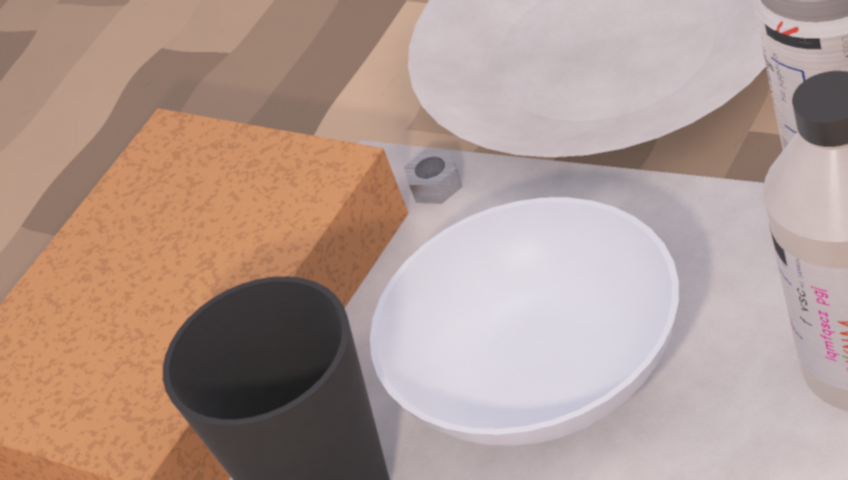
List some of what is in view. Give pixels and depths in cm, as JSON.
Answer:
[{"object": "bowl", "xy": [526, 320], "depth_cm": 94.5}]

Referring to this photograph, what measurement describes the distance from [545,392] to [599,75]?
21.9 centimetres

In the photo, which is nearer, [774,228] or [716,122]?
[774,228]

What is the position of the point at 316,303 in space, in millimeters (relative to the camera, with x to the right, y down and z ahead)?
(-46, 27, 857)

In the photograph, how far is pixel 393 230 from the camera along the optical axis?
1.015 metres

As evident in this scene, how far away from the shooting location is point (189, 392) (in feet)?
2.798

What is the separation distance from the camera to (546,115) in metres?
1.046

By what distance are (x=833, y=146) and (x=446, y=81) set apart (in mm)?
336

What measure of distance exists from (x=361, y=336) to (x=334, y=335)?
111mm

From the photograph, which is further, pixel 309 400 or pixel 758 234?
pixel 758 234

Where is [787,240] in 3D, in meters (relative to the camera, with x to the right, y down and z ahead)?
(0.146, 0.000, 0.802)

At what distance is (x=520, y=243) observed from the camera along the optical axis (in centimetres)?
95.4

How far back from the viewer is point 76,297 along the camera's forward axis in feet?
3.202

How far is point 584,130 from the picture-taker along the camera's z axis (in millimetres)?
1022

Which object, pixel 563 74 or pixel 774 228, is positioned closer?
pixel 774 228

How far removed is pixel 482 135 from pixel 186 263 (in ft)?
0.553

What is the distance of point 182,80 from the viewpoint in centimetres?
116.2

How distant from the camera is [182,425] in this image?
89.5 cm
